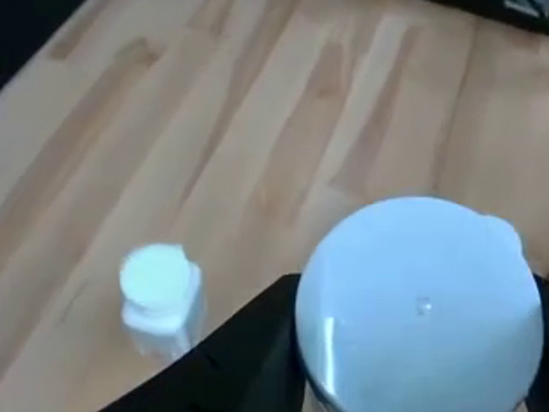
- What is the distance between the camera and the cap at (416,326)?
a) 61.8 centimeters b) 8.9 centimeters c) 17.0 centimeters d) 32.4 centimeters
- b) 8.9 centimeters
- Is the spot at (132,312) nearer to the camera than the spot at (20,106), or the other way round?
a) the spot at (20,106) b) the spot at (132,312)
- b) the spot at (132,312)
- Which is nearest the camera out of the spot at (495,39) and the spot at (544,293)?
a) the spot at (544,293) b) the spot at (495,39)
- a) the spot at (544,293)
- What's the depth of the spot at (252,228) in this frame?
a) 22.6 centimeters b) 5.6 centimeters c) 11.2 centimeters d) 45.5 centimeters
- d) 45.5 centimeters
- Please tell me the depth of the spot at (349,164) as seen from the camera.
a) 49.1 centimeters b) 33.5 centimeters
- a) 49.1 centimeters
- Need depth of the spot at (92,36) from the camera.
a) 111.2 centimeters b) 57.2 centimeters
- b) 57.2 centimeters
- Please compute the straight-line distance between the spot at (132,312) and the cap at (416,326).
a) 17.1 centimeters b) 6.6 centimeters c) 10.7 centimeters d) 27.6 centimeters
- d) 27.6 centimeters
